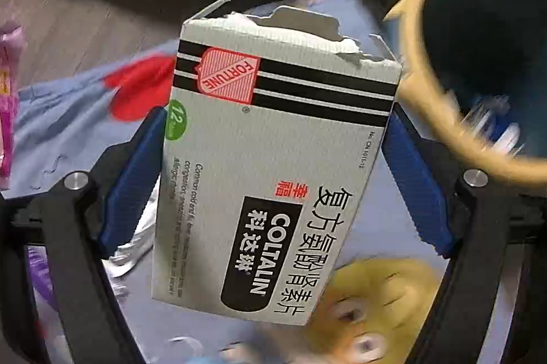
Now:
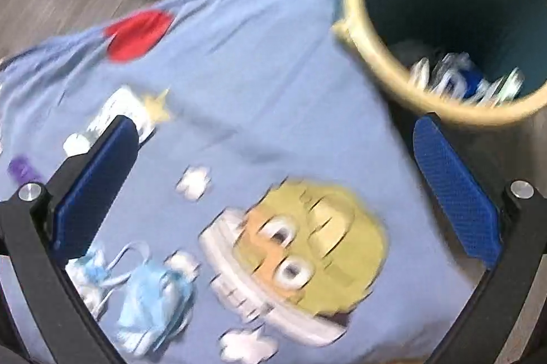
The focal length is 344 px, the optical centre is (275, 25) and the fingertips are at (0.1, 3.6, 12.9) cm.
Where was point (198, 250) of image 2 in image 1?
[260, 342]
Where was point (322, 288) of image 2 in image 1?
[395, 356]
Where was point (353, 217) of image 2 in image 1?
[427, 286]
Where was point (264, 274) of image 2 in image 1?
[337, 354]
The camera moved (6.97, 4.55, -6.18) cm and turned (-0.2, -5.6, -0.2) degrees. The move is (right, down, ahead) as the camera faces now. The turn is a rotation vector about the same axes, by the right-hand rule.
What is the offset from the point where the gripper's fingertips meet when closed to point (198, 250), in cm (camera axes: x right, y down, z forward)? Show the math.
Same point in image 1: (260, 342)
Lens distortion: too large to triangulate
Depth: about 23.8 cm
Right of the camera: about -6.5 cm
Down from the camera: about 18.9 cm
From the fingertips = (right, down, depth) - fingertips = (-6.5, 18.9, 23.8) - (0.1, 3.6, 12.9) = (-6.6, 15.3, 10.9) cm
If I closed now, would that point be between the fingertips? no
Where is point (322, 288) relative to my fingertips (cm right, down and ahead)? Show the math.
Same point in image 1: (395, 356)
Lens distortion: too large to triangulate
Depth: about 20.3 cm
Right of the camera: about 3.6 cm
Down from the camera: about 20.0 cm
From the fingertips = (right, down, depth) - fingertips = (3.6, 20.0, 20.3) - (0.1, 3.6, 12.9) = (3.5, 16.4, 7.4) cm
If I closed now, would that point be between the fingertips? no
